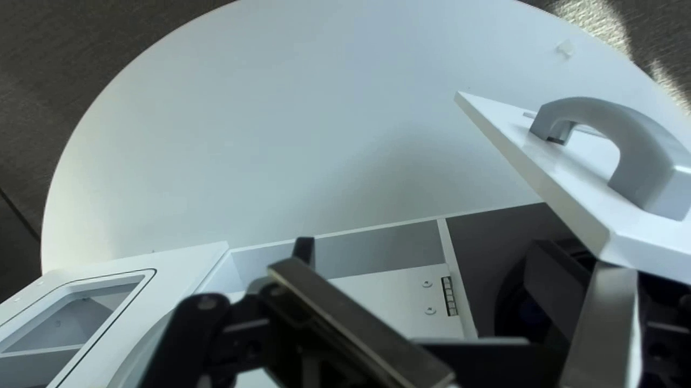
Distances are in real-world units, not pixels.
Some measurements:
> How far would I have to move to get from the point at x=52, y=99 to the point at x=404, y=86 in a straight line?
1.347 meters
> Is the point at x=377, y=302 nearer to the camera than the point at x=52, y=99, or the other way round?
the point at x=377, y=302
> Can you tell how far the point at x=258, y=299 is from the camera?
0.110 meters
